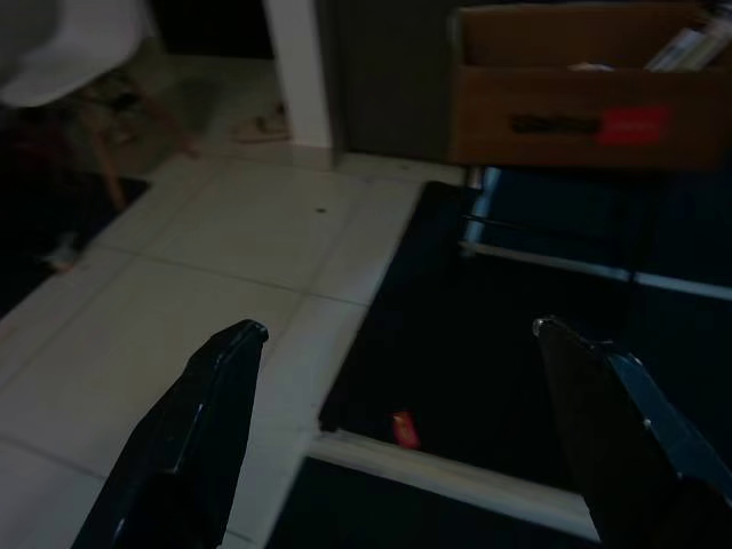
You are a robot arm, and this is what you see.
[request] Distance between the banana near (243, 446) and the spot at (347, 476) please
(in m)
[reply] Not in view.
